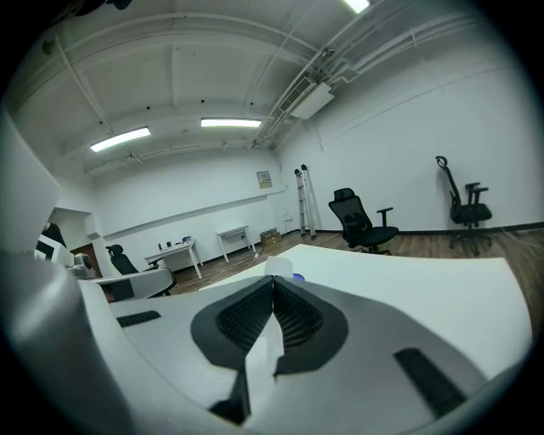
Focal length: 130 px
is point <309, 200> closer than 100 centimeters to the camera No
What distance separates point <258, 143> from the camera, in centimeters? I'd estimate 337.2 centimeters.
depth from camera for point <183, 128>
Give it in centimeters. The depth is 217.3 centimeters.
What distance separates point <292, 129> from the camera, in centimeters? Approximately 313.3 centimeters.
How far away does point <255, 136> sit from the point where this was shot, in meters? Looks like 2.934 meters.
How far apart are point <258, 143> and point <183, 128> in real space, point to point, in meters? About 1.983 meters apart.
